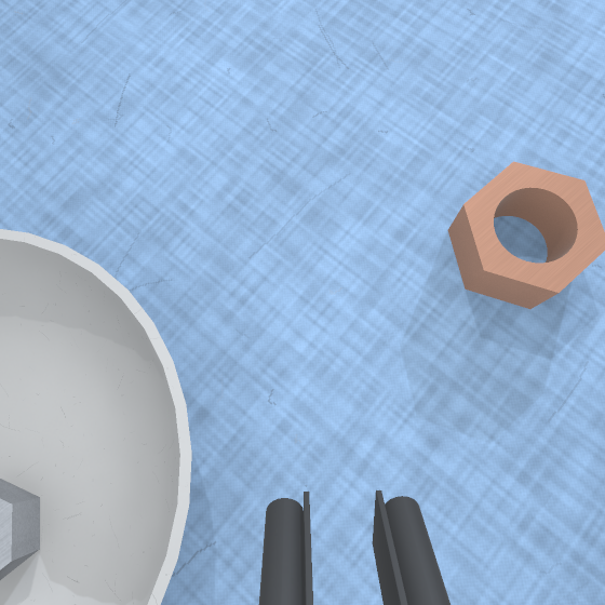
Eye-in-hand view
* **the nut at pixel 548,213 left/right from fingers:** right: 7.4 cm
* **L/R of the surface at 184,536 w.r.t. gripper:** left
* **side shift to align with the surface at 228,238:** left: 3.4 cm
